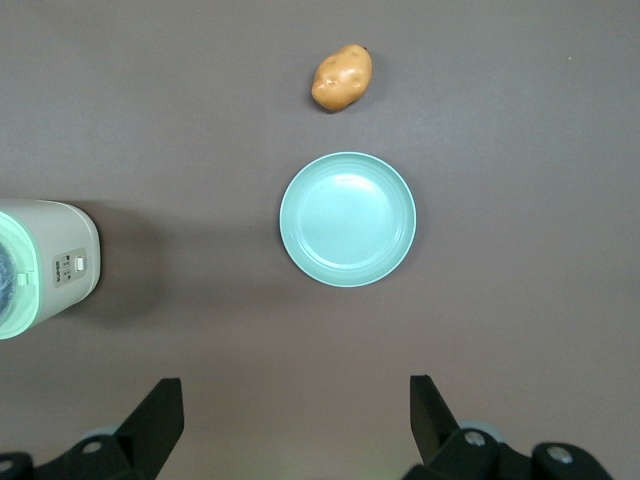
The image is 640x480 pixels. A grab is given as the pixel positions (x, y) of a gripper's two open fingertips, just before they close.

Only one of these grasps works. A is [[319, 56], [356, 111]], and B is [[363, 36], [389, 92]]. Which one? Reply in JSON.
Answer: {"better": "A", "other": "slips"}

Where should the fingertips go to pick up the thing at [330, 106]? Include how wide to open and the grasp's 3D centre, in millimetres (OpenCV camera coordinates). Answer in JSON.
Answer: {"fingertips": [[325, 53], [360, 107]], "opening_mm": 87, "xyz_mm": [26, -221, 530]}

